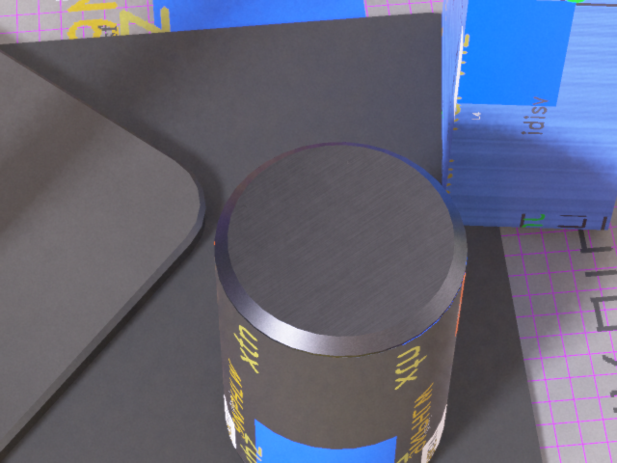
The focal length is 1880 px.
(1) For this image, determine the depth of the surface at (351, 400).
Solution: 553 millimeters
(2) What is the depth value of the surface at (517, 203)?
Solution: 666 millimeters
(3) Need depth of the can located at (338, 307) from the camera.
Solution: 534 millimeters
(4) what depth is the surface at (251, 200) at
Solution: 554 millimeters
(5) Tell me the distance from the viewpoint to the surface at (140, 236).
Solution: 666 millimeters
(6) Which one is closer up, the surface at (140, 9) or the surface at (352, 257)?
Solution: the surface at (352, 257)
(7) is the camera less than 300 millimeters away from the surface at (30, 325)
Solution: no
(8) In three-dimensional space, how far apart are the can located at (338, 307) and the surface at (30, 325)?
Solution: 153 millimeters
